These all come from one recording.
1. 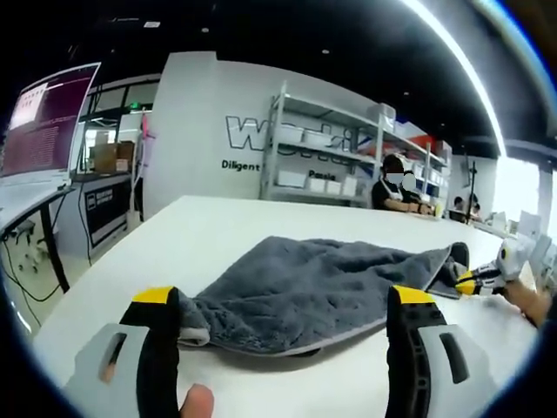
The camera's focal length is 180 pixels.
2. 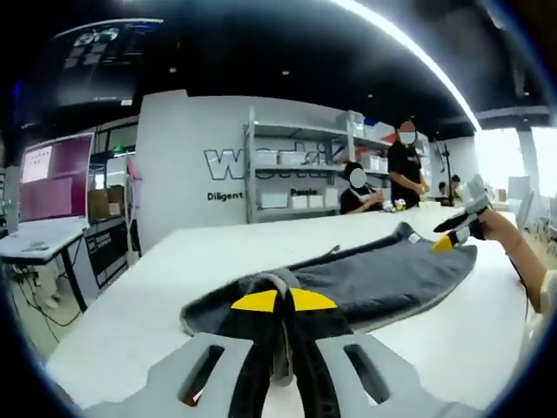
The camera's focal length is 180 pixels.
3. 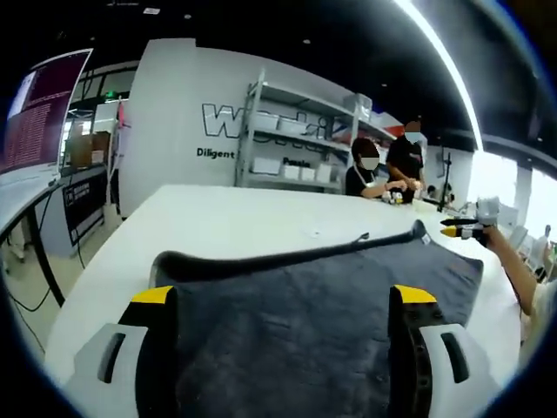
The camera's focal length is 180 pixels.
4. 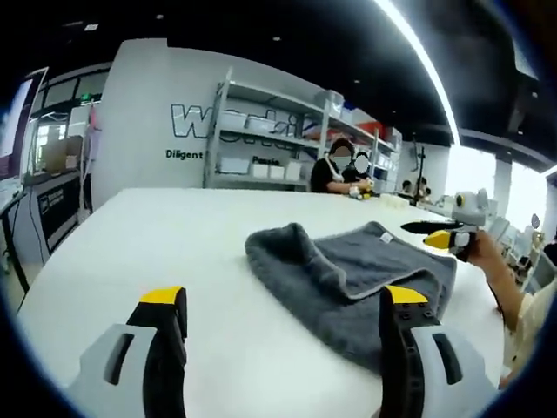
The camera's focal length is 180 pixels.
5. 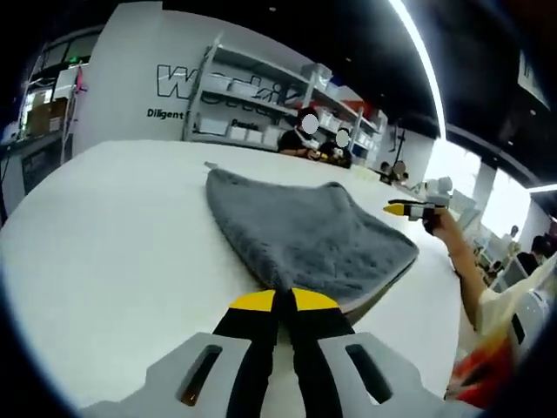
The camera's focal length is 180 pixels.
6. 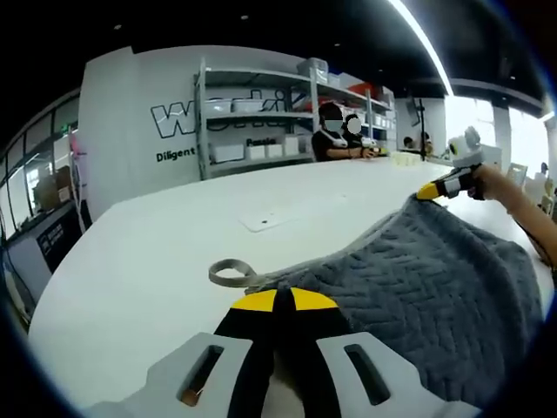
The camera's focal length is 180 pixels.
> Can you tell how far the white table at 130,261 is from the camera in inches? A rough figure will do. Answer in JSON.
{"estimate_in": 8}
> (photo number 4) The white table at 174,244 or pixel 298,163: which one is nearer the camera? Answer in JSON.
{"estimate": "white table at 174,244"}
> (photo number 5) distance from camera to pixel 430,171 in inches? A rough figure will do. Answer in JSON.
{"estimate_in": 167}
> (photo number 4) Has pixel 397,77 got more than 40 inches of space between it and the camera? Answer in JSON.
{"estimate": true}
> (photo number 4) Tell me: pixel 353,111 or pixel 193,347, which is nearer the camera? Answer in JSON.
{"estimate": "pixel 193,347"}
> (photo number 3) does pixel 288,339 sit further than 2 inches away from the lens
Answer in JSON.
{"estimate": true}
